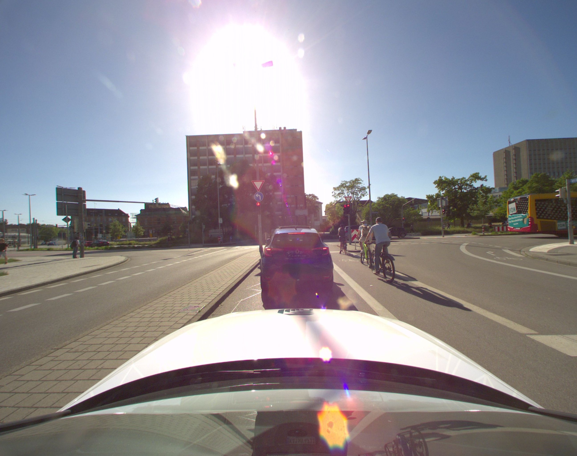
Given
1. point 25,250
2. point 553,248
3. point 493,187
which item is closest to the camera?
point 553,248

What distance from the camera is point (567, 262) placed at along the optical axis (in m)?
7.84

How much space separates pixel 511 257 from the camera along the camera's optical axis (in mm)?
9618

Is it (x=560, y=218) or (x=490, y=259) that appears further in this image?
(x=560, y=218)

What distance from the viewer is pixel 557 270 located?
691 centimetres

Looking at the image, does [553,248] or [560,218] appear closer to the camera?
[553,248]

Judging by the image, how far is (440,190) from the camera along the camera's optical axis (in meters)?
47.2

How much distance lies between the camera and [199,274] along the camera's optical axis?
24.7ft

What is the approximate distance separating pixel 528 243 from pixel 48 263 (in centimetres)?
3105

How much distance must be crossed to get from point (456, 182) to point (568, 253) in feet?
147

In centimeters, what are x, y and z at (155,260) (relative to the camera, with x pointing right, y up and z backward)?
(-853, -208, -1342)

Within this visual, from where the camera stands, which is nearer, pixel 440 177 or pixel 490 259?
pixel 490 259

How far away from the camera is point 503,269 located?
716 cm

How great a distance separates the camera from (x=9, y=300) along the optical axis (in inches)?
221

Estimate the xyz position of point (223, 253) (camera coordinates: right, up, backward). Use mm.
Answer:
(-4858, -1862, -15253)

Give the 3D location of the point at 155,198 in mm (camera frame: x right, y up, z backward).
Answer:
(-17050, 3486, -26833)

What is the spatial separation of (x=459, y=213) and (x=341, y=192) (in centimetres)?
3277

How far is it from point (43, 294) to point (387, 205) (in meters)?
44.4

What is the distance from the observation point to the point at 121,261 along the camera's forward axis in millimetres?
13275

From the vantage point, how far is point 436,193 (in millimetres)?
47611

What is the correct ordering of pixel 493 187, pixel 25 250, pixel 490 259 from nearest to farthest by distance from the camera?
pixel 490 259
pixel 493 187
pixel 25 250

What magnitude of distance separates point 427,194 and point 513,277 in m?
48.6

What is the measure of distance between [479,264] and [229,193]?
4782cm
